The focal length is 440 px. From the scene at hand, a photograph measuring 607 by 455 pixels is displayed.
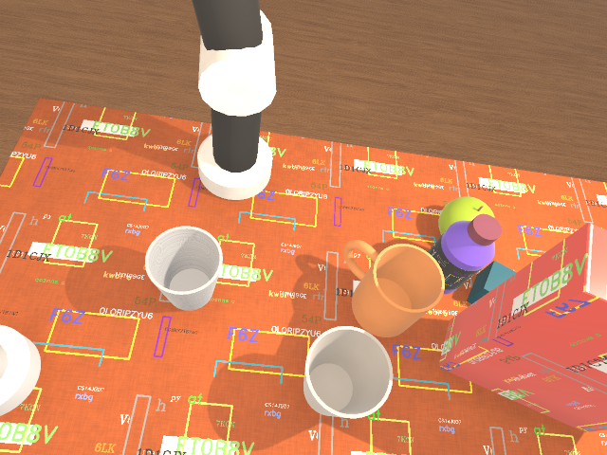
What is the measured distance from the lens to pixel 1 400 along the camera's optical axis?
15.14 inches

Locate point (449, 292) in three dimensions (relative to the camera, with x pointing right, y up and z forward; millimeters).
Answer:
(174, -78, 531)

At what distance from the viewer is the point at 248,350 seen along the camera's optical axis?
46.9 centimetres

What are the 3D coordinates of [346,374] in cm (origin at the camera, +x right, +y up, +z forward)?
(4.5, -15.5, 46.7)

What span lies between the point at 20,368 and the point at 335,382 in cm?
29.6

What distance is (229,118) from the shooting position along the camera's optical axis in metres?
0.453

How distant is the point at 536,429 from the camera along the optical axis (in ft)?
1.551

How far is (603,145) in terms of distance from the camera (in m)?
1.830

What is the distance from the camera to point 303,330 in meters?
0.488

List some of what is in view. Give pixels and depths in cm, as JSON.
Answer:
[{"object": "bottle", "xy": [466, 249], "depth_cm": 45.8}, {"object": "mug", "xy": [398, 282], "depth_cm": 52.3}, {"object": "cup", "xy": [347, 373], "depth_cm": 46.8}]

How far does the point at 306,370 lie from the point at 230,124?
0.255 m

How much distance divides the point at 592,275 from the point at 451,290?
0.235 metres

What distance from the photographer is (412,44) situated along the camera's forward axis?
1968mm

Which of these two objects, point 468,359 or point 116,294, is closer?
point 468,359

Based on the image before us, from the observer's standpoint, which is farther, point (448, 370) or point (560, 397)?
point (448, 370)

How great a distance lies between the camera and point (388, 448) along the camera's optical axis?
44.2 centimetres

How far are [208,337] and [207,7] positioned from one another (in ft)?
1.033
